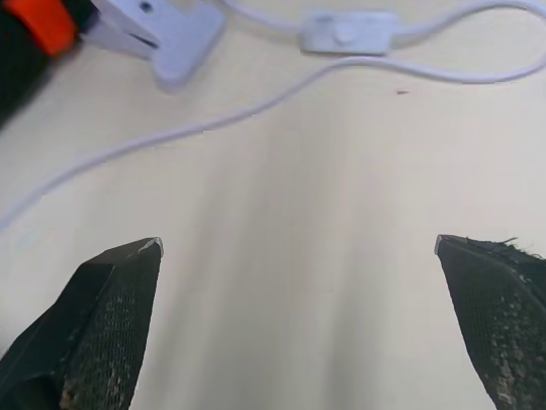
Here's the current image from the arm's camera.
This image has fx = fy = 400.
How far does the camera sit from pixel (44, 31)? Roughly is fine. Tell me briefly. It's roughly 33 centimeters from the lens.
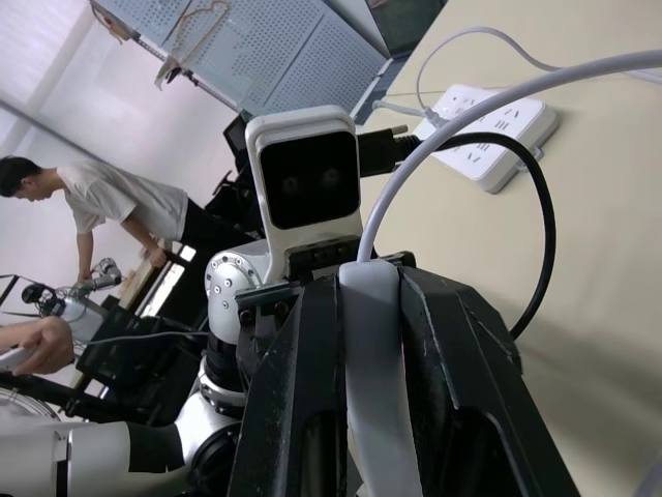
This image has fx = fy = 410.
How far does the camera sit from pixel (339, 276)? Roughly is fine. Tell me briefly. It's roughly 9 centimeters from the lens.
